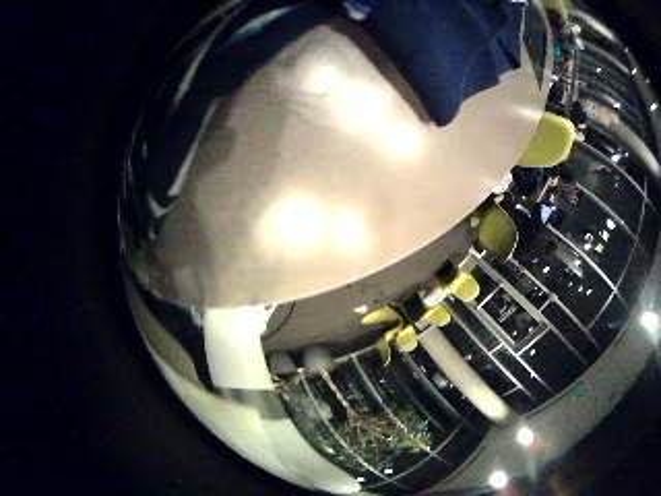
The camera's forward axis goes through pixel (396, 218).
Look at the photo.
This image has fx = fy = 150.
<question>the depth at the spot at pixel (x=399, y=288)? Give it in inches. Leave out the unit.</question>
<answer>86.1</answer>
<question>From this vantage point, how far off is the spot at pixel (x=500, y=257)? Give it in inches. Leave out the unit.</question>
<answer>44.7</answer>
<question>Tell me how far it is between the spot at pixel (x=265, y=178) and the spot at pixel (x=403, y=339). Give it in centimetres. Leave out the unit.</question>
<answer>348.6</answer>
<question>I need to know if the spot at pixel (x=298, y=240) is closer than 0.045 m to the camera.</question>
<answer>no</answer>
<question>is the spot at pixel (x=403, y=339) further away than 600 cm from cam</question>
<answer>no</answer>
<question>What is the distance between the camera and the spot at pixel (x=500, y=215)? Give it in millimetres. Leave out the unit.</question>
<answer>1128</answer>
